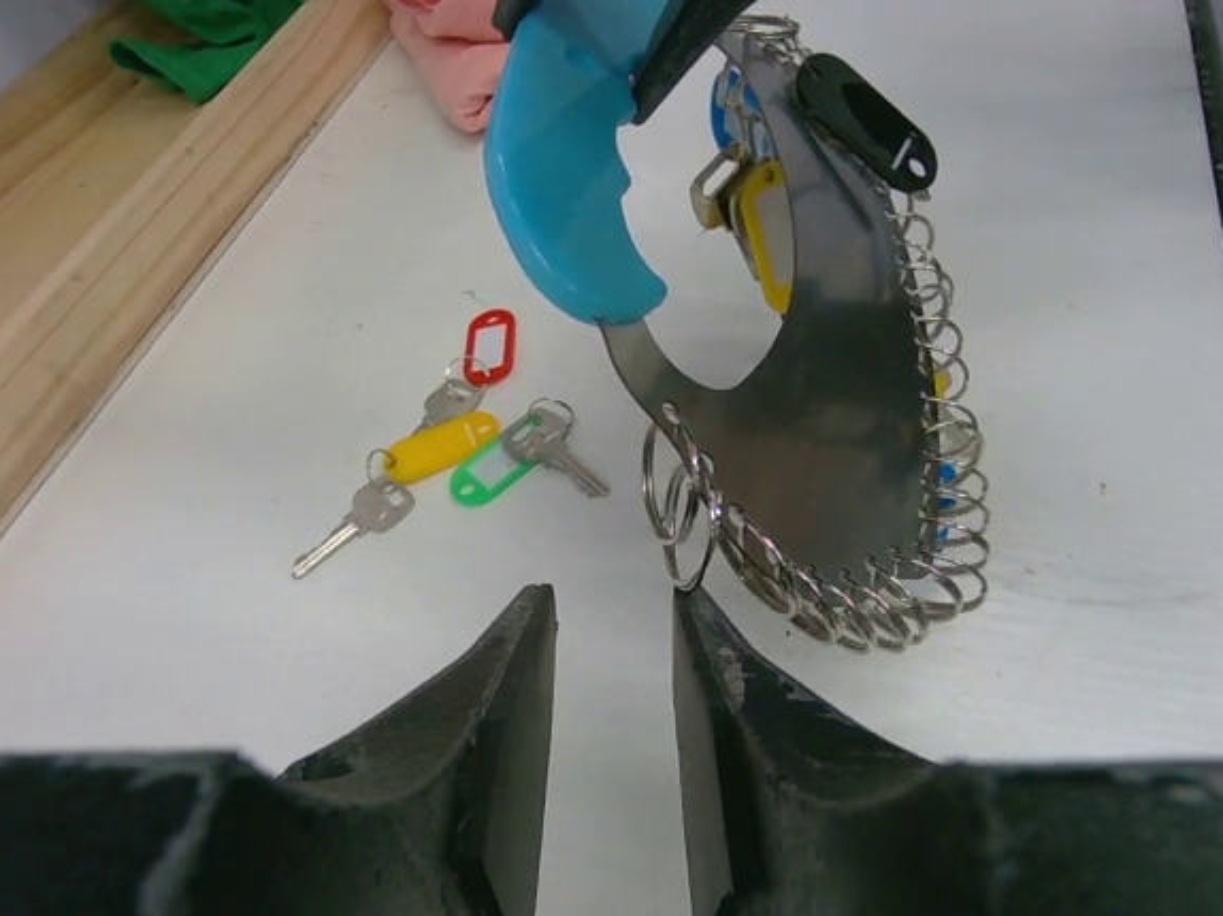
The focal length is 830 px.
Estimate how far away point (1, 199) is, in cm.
55.8
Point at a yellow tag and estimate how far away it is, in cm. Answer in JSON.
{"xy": [765, 211], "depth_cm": 21.7}
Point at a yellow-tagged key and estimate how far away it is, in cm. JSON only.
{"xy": [444, 446], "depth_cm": 32.9}
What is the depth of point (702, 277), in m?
0.364
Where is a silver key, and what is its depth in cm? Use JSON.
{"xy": [382, 505], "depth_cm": 32.1}
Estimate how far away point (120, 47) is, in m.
0.587
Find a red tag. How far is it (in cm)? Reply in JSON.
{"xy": [491, 344], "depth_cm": 36.6}
